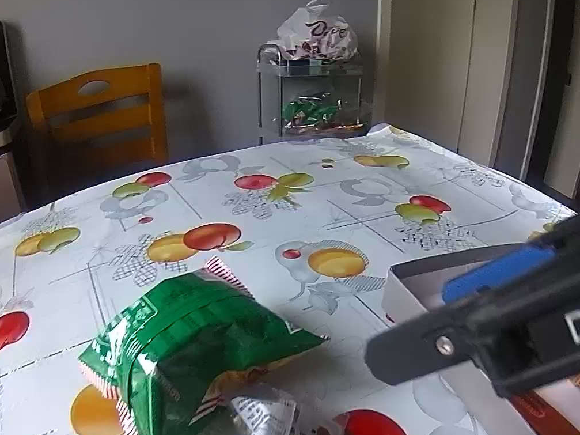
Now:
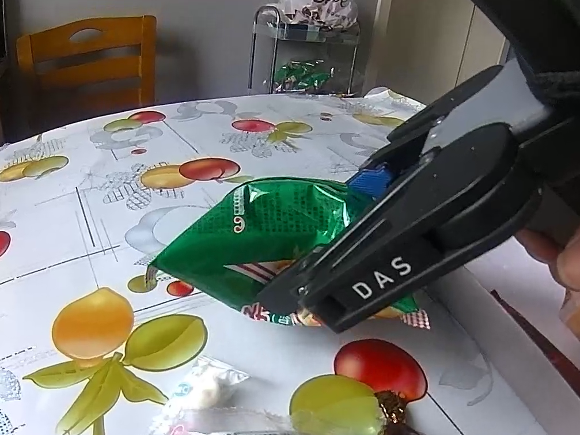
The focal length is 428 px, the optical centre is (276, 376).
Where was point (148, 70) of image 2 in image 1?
[159, 118]
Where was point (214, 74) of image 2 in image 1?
[224, 116]
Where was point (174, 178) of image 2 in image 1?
[178, 250]
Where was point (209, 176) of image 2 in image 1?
[212, 245]
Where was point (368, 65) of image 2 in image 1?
[375, 93]
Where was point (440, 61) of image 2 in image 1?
[447, 80]
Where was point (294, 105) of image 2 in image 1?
[296, 154]
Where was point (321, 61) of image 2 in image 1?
[327, 94]
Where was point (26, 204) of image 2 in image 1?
[42, 281]
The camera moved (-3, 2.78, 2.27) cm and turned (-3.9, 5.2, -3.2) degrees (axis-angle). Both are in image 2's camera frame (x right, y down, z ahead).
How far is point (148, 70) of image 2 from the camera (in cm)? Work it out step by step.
Match in image 1: (159, 118)
Lens distortion: too large to triangulate
Depth by eye ≈ 101.8 cm
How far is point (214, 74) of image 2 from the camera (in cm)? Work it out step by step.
Match in image 1: (224, 116)
Lens distortion: too large to triangulate
Depth by eye ≈ 121.3 cm
